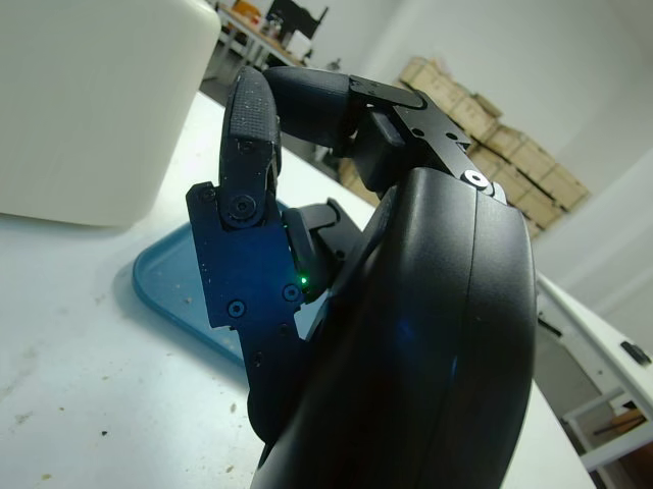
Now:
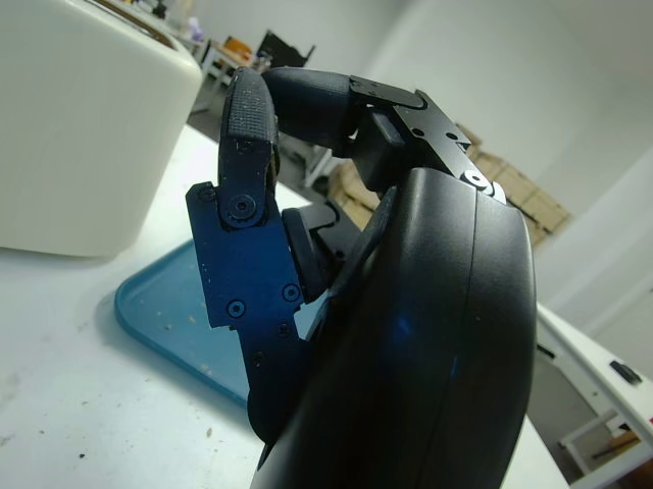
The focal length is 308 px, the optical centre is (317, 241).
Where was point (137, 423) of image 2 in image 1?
[160, 398]
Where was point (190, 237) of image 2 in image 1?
hidden
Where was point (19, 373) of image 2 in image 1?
[36, 347]
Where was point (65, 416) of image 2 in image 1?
[86, 391]
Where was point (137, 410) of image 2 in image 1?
[159, 385]
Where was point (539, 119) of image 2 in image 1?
[562, 91]
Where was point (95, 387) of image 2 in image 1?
[115, 362]
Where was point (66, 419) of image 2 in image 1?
[87, 394]
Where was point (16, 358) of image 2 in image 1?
[32, 331]
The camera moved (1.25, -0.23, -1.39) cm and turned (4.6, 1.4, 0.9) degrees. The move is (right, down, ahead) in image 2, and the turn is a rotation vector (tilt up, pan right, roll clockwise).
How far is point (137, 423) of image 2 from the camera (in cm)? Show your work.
Same point in image 1: (160, 398)
Lens distortion: small
With the camera's turn undone = (160, 398) rotated by (-4.6, -1.4, -0.9) degrees = (146, 436)
Disparity in y = 436 − 423 = 13 px
Pixels from centre = 436 − 241 = 195 px
Depth = (focal length × move down − pixels from centre × move ahead) ÷ disparity = (308 × (-0.23) − 195 × (-1.39)) ÷ 13 = (-70.84 − (-271.05)) ÷ 13 = 200.21 ÷ 13 = 15.4 cm
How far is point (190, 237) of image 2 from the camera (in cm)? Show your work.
Same point in image 1: hidden, so can't triangulate
Depth ≈ 29.4 cm
